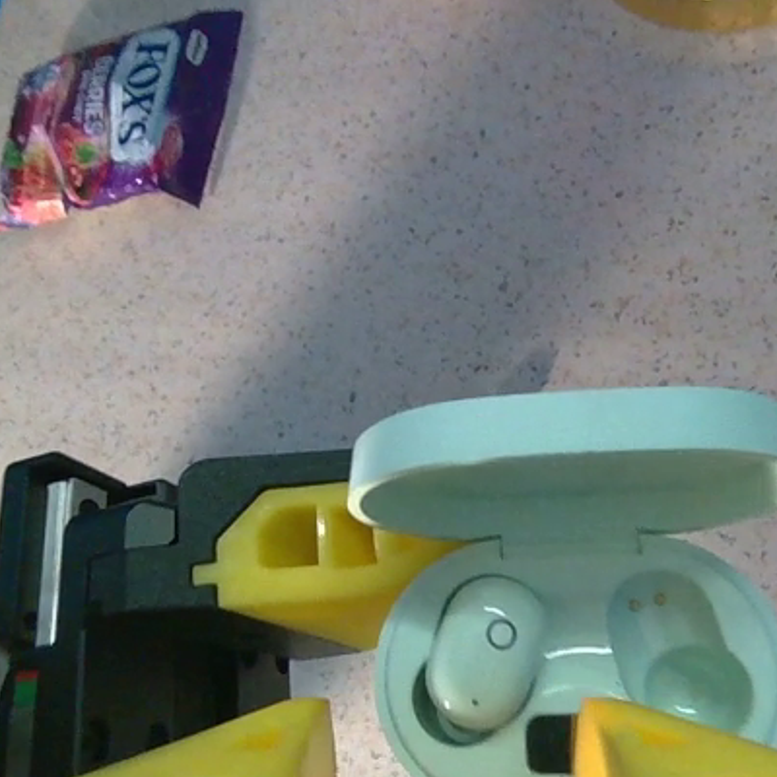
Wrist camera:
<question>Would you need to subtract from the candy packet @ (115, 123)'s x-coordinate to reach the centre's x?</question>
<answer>no</answer>
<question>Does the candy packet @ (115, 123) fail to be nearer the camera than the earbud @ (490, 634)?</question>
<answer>yes</answer>
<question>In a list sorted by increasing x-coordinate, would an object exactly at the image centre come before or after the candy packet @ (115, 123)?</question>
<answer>after</answer>
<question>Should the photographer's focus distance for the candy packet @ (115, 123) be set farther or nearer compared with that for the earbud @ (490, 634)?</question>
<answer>farther</answer>
